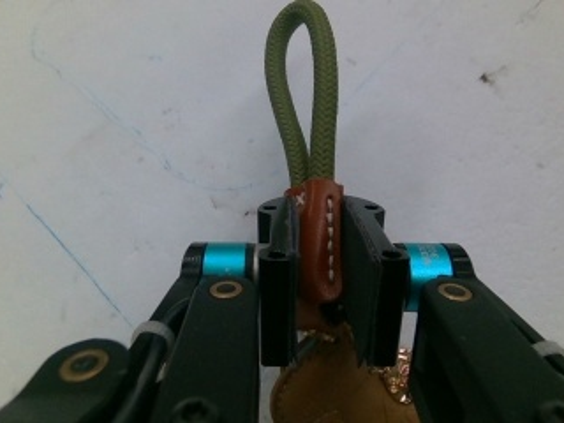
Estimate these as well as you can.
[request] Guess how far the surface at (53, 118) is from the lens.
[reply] 183 millimeters
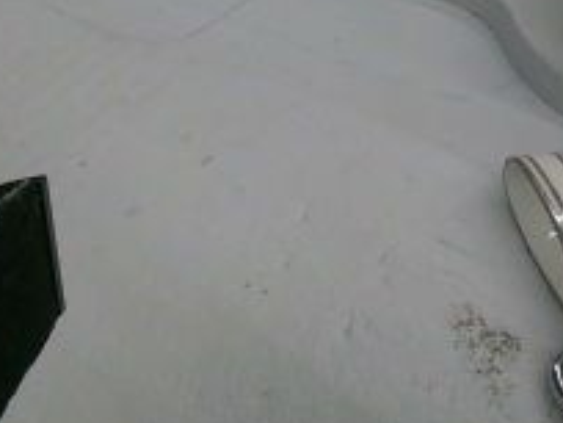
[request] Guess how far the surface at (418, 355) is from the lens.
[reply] 160 millimeters
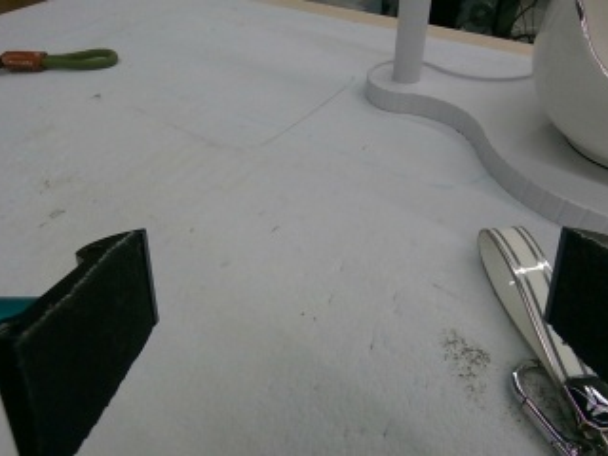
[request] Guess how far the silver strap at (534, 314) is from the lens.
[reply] 155 millimeters
